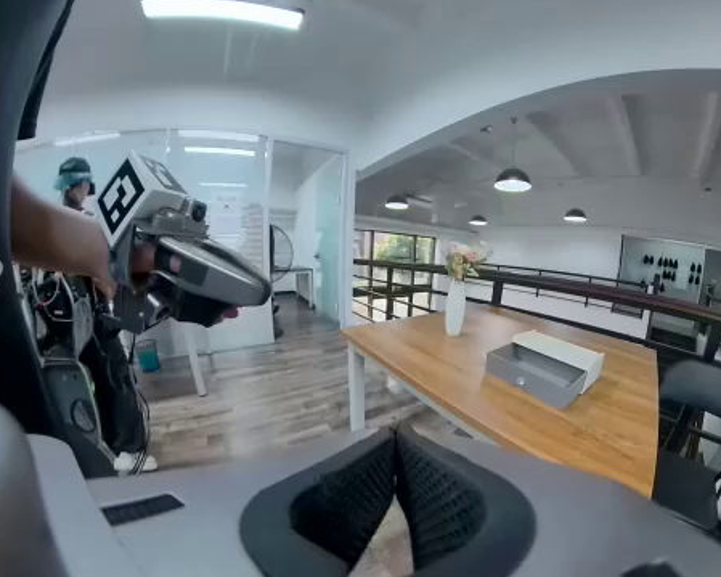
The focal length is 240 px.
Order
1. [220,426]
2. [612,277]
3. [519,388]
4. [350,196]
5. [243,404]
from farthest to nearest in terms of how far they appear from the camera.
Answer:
[612,277] → [350,196] → [243,404] → [220,426] → [519,388]

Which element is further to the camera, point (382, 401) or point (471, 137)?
point (471, 137)

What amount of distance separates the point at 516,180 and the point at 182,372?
15.327 feet

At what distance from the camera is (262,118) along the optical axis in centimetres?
263.8

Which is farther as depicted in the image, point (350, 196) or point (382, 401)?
point (350, 196)

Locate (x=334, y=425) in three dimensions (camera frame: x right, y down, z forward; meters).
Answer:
(-0.200, 0.952, 1.562)

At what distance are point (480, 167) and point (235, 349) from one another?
613.6 cm

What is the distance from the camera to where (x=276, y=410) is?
1720mm

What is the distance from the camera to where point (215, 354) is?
106.00 inches

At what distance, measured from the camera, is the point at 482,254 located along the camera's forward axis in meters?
0.807

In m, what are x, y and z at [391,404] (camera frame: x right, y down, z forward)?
(0.230, 0.930, 1.808)

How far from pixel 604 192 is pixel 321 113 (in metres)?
6.143

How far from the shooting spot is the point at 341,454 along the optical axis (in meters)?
0.081

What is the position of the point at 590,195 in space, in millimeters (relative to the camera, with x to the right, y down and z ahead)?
(5243, -2310, 4017)

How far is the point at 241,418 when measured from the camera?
5.275 ft

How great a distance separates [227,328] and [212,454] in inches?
69.20

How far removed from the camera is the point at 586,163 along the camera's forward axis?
353.3 cm

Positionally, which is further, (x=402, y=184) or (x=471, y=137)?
(x=402, y=184)

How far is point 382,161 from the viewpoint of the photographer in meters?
2.835

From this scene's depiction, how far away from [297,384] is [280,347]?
916mm

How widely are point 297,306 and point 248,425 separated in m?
3.468

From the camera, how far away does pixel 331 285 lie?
12.126 ft

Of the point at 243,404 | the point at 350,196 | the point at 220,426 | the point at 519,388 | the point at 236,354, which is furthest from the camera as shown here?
the point at 350,196
